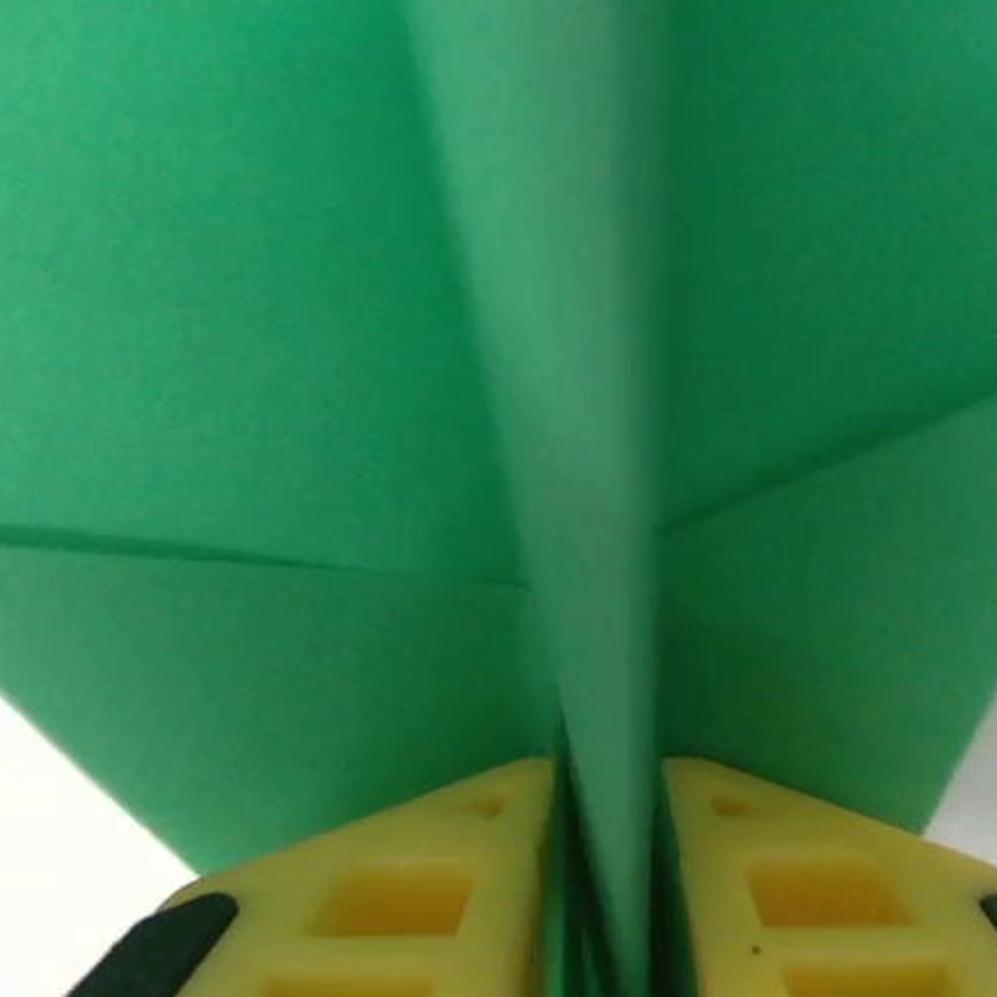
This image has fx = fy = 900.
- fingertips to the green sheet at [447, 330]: 5 centimetres
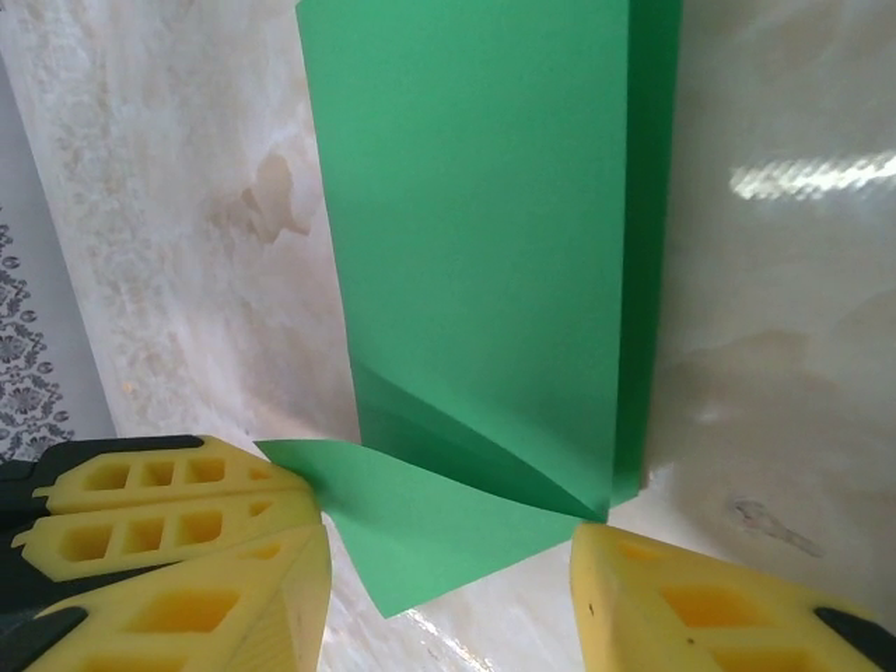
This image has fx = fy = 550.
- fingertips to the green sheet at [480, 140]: 7 centimetres
